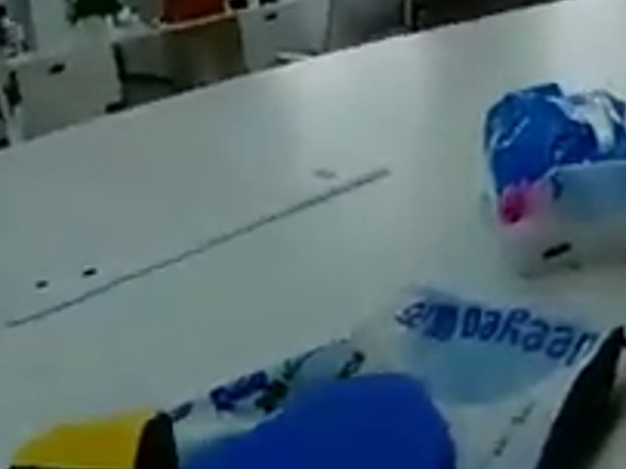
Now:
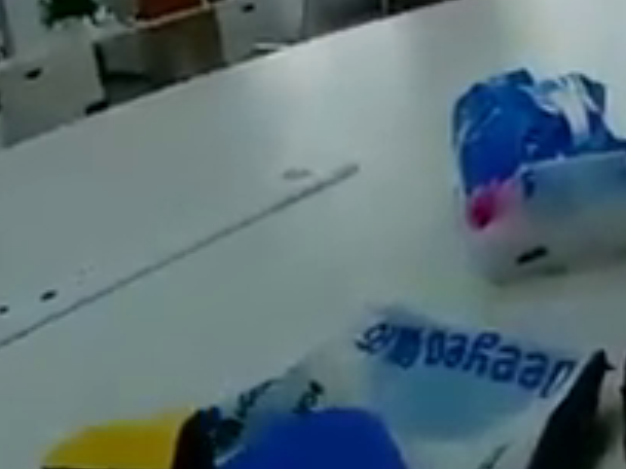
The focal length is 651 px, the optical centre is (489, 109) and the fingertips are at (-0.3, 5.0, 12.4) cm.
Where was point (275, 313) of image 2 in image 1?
[314, 292]
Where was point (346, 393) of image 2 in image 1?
[388, 361]
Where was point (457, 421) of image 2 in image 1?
[491, 384]
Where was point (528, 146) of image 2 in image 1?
[556, 152]
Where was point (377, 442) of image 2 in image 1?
[419, 401]
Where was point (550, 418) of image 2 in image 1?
[573, 383]
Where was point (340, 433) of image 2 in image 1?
[383, 394]
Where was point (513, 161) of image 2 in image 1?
[542, 165]
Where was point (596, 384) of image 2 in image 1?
[614, 358]
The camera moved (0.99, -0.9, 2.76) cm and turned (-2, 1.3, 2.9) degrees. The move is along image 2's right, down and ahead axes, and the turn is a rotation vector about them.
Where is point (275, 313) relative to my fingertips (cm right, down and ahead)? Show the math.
In image 1: (314, 292)
Lens distortion: too large to triangulate
Depth by eye ≈ 28.5 cm
Right of the camera ≈ -10.1 cm
Down from the camera ≈ 9.6 cm
From the fingertips = (right, down, depth) - fingertips = (-10.1, 9.6, 28.5) - (-0.3, 5.0, 12.4) = (-9.8, 4.6, 16.1) cm
Between the fingers? no
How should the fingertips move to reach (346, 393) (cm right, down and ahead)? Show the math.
In image 1: (388, 361)
Lens distortion: too large to triangulate
Depth by eye ≈ 20.0 cm
Right of the camera ≈ -4.8 cm
Down from the camera ≈ 9.5 cm
From the fingertips = (right, down, depth) - fingertips = (-4.8, 9.5, 20.0) - (-0.3, 5.0, 12.4) = (-4.5, 4.5, 7.6) cm
Between the fingers? no
